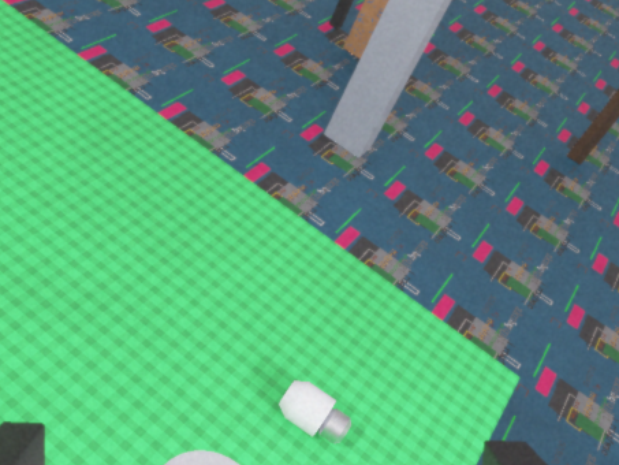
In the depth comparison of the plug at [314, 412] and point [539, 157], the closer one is the plug at [314, 412].
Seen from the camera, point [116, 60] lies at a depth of 191 cm.
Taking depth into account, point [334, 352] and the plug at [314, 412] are 7 cm apart.
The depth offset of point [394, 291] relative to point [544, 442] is -102 cm.
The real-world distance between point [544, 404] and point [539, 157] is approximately 95 cm.
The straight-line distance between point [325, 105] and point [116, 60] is 58 cm.
